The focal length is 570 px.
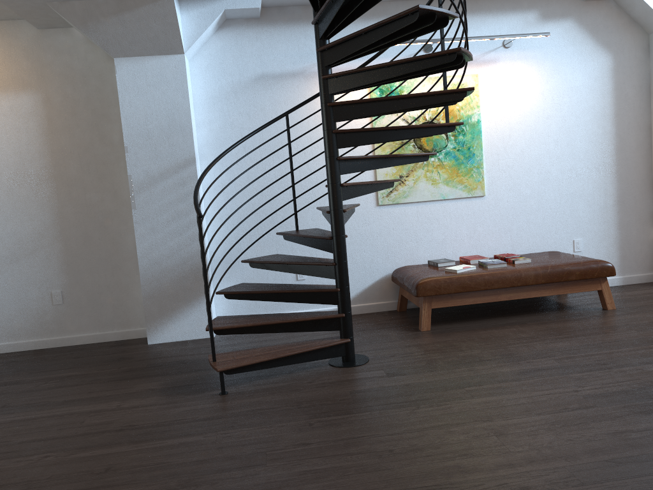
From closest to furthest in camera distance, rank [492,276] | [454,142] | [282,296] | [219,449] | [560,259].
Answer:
[219,449]
[282,296]
[492,276]
[560,259]
[454,142]

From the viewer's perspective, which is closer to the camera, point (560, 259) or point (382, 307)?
point (560, 259)

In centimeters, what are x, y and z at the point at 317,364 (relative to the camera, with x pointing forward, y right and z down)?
(414, -6, 88)

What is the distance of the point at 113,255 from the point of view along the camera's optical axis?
17.5 ft

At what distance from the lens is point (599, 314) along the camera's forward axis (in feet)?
15.9

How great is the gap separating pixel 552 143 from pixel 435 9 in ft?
10.1

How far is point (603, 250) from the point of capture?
232 inches

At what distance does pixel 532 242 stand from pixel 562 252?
315 millimetres

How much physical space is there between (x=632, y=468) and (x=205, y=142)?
4.27m

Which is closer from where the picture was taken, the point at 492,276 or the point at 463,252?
the point at 492,276

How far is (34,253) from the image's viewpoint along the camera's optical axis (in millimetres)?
5242

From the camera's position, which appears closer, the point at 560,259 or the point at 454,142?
the point at 560,259

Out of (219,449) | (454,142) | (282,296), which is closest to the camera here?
(219,449)

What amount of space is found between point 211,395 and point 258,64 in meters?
3.15

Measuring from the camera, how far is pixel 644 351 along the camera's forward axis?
3.82 meters

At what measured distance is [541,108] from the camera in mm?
5679

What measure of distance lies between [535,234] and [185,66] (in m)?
3.78

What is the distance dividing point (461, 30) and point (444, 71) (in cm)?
208

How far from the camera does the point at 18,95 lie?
5101 millimetres

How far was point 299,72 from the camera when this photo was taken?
17.6 ft

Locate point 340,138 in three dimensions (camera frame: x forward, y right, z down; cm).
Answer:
(398, 10, -75)

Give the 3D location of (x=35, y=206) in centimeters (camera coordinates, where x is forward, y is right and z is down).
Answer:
(520, -268, -35)

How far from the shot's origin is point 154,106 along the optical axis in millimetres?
4959
